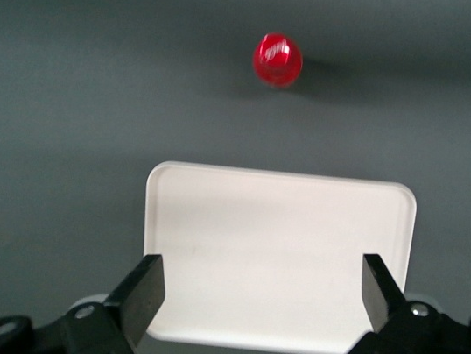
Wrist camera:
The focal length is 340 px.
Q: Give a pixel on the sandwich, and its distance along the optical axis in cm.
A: not in this picture
